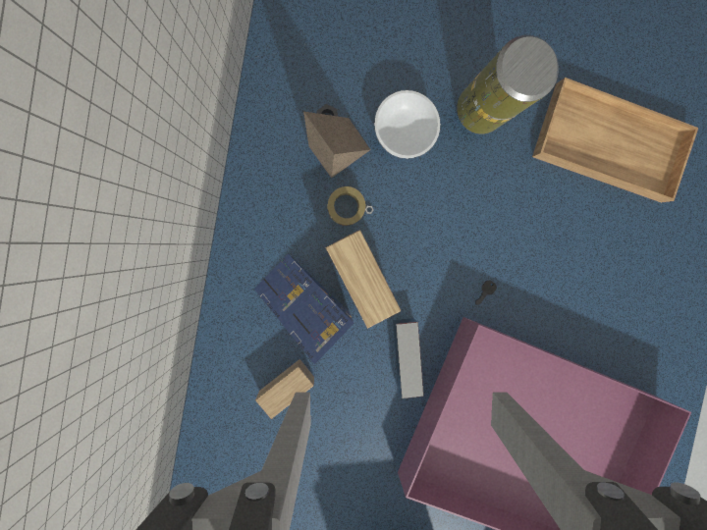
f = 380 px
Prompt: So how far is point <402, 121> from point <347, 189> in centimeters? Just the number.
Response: 11.8

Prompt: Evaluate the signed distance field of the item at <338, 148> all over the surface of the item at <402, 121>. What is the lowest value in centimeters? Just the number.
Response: 1.8

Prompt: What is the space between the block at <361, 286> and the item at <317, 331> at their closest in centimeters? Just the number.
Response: 1.1

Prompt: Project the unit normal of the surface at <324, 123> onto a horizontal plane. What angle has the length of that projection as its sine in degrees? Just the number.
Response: 64

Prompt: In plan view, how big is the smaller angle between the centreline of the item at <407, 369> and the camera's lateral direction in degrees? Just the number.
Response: 85

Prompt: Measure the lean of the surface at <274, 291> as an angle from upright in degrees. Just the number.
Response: 55

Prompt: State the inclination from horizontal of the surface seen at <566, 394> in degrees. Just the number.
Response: 0

